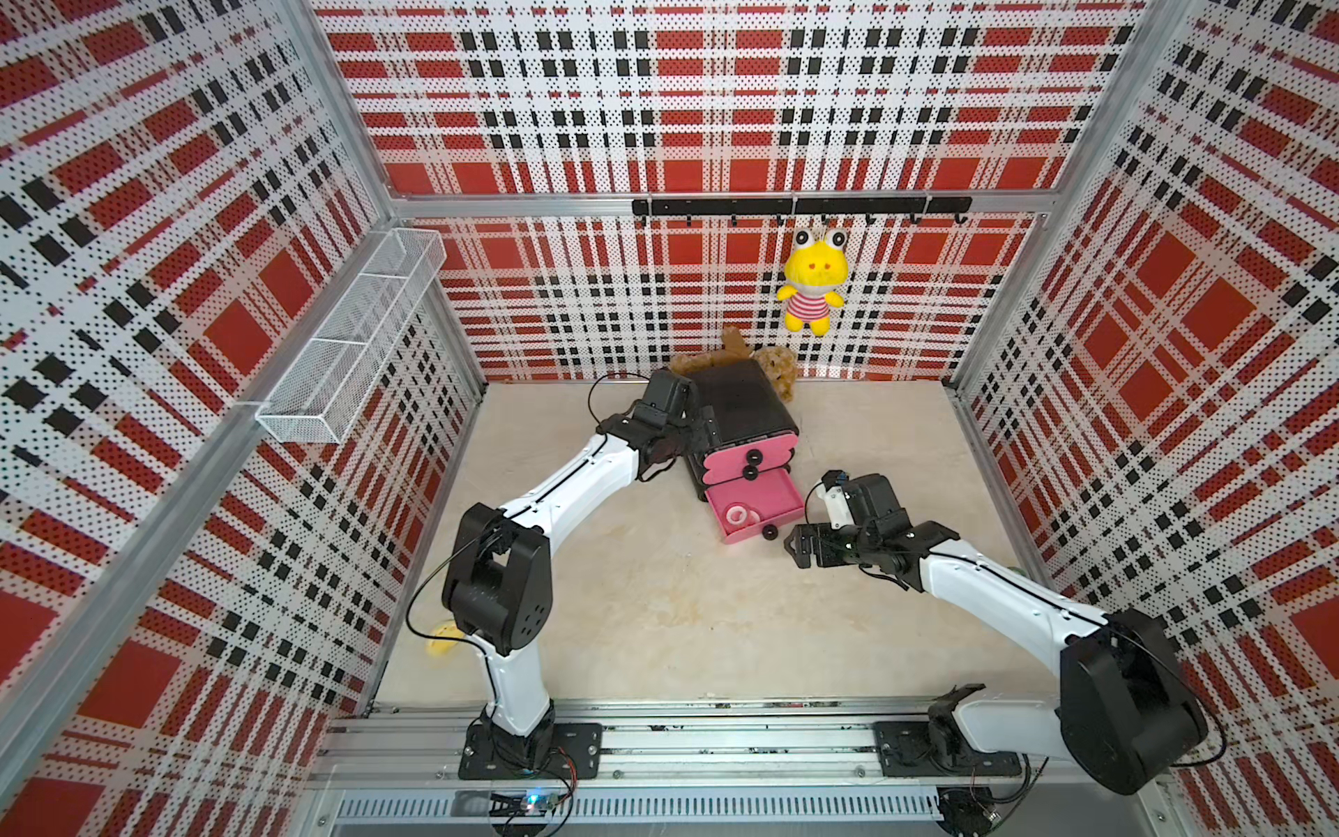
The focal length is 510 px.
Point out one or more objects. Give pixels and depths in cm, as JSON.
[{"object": "black drawer cabinet", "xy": [745, 407], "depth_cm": 97.1}, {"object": "top pink drawer", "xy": [780, 443], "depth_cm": 90.6}, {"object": "yellow frog plush toy", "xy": [816, 266], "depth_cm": 93.5}, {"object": "aluminium base rail", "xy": [657, 763], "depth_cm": 74.2}, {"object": "brown teddy bear plush", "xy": [782, 367], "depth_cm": 115.8}, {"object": "white wire mesh basket", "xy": [318, 400], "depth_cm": 69.7}]
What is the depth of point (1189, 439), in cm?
69.7
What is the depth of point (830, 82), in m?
0.786
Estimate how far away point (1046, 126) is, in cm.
83.7
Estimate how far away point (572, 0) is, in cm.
71.2
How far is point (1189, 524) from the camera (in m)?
0.699
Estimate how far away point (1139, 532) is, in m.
0.779
